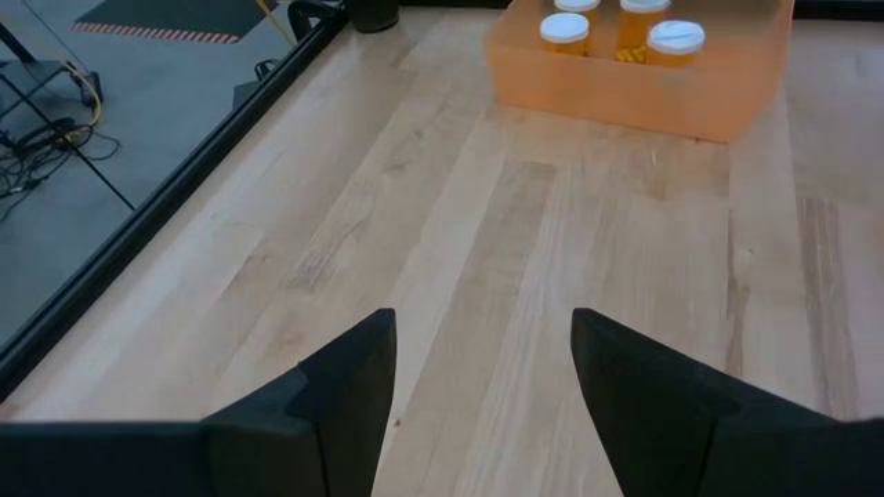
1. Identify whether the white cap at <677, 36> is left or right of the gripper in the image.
The white cap at <677, 36>? right.
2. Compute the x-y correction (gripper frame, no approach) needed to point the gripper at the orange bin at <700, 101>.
You'd move 20.2 cm to the right and 4.7 cm up.
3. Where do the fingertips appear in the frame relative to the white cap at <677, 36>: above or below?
In the frame, the fingertips are below the white cap at <677, 36>.
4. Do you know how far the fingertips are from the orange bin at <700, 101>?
Approximately 36.1 cm.
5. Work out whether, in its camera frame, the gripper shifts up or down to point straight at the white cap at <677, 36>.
Camera frame says up.
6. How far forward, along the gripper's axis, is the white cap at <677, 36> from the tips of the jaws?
Approx. 33.2 cm.
